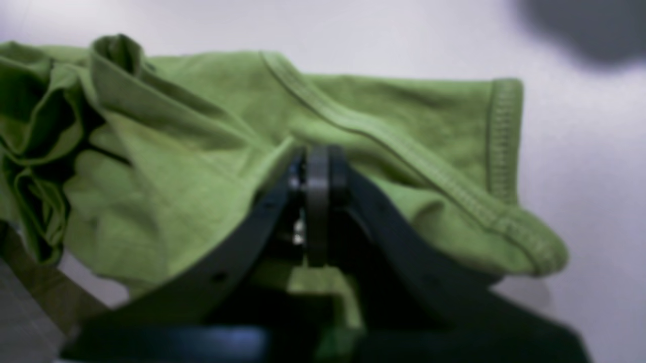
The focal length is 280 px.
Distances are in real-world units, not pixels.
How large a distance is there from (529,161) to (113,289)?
225 millimetres

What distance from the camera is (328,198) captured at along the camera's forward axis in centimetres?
9.0

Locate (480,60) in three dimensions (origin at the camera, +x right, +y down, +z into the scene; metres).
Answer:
(0.060, -0.046, 0.105)

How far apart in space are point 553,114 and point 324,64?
0.091 metres

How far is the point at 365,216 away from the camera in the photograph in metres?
0.076

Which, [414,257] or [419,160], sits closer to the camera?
[414,257]

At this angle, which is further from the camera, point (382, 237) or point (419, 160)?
point (419, 160)

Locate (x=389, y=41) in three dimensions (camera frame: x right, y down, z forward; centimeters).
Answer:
(2.8, -6.0, 11.8)

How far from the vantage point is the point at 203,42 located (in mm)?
156

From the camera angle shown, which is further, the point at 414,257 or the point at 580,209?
the point at 580,209

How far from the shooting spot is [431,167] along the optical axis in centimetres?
10.1

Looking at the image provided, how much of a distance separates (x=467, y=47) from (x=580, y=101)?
4.3 cm

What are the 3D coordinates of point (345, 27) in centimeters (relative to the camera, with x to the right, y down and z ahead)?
(1.0, -7.0, 12.5)

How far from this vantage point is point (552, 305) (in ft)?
0.312

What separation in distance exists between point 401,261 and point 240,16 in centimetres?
15.0

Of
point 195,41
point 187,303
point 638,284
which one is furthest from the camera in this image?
point 195,41

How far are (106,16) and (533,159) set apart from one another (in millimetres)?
267

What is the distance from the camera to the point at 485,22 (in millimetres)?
105

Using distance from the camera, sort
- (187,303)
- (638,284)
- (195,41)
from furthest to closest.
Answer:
1. (195,41)
2. (638,284)
3. (187,303)

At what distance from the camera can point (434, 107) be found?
106 mm

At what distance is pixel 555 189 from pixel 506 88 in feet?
0.129

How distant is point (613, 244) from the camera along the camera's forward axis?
8.9cm

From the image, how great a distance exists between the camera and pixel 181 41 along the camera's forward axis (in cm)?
16.2
